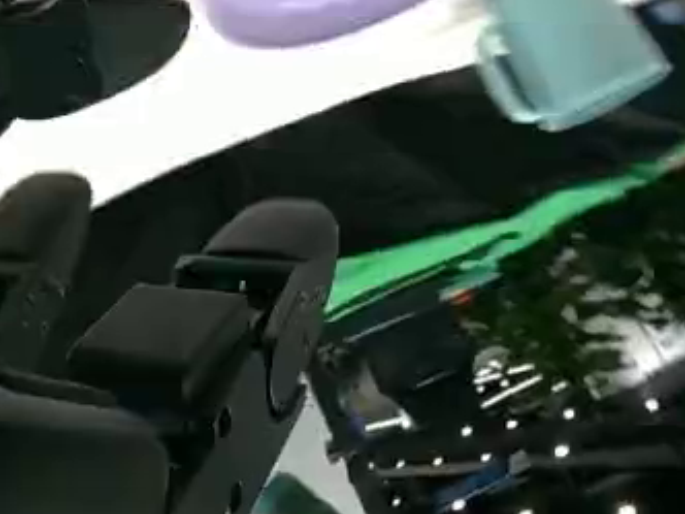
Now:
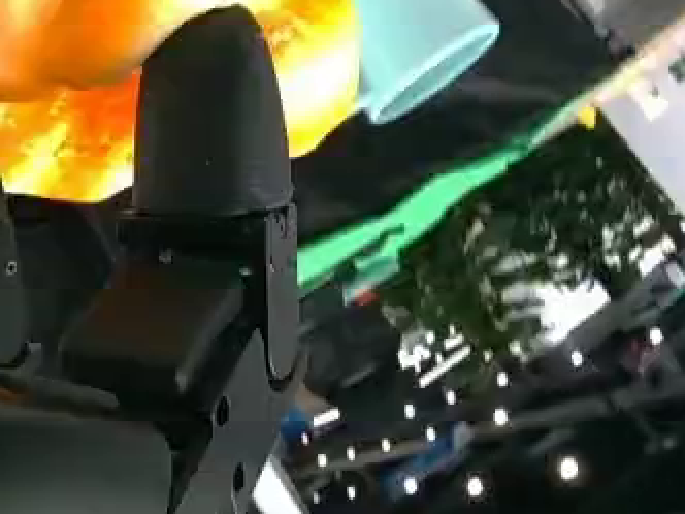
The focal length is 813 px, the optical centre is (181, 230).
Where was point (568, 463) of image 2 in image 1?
[626, 508]
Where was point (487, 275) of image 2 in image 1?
[572, 304]
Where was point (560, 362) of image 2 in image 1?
[634, 404]
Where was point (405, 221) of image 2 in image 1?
[520, 229]
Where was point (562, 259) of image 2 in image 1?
[654, 297]
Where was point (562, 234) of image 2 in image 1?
[658, 272]
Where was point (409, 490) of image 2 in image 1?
[457, 508]
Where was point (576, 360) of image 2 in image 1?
[651, 405]
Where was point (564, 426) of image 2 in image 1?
[628, 470]
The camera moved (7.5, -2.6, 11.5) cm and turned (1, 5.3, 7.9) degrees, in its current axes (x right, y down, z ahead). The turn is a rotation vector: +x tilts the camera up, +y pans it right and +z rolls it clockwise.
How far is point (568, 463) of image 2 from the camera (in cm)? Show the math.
Match in image 1: (626, 508)
Lens distortion: small
Corrected for the turn = (626, 508) rotated by (-1, -5.3, -7.9) degrees = (568, 454)
Parallax in y = 454 − 463 = -9 px, too small to triangulate
Depth by eye ≈ 531.1 cm
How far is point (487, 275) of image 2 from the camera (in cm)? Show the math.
Match in image 1: (572, 304)
Lens distortion: small
Corrected for the turn = (572, 304) rotated by (-1, -5.3, -7.9) degrees = (491, 268)
Parallax in y = 268 − 275 = -7 px, too small to triangulate
Depth by eye ≈ 427.7 cm
